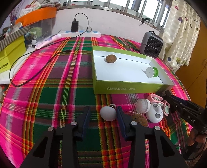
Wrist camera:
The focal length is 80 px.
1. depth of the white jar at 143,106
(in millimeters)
123 mm
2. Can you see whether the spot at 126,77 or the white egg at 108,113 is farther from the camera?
the spot at 126,77
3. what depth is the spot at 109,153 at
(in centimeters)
8.6 cm
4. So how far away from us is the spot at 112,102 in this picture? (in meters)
0.144 m
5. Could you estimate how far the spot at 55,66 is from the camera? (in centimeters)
17.6 cm
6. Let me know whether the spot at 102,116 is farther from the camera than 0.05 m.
yes
